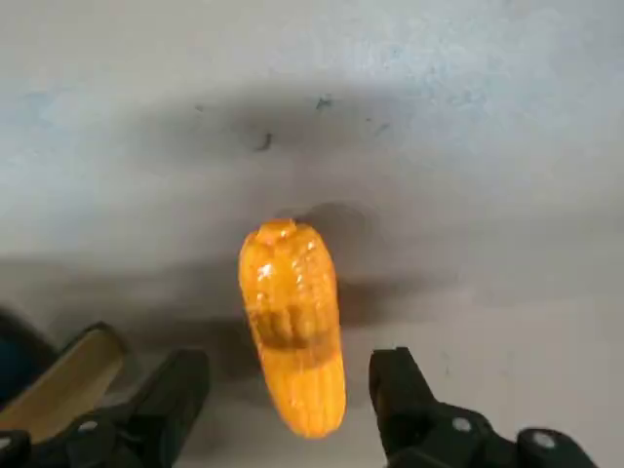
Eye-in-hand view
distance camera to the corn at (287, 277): 17 centimeters
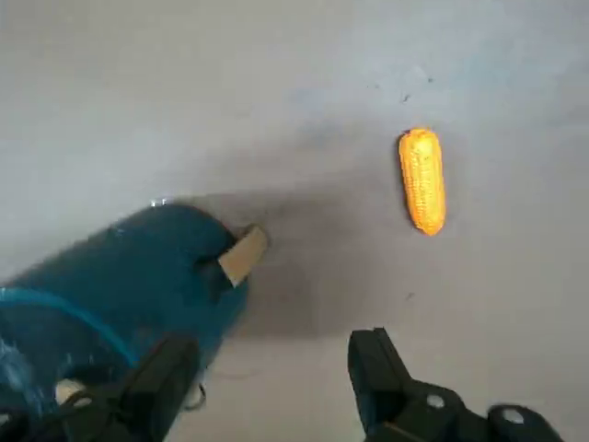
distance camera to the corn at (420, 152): 41 centimeters
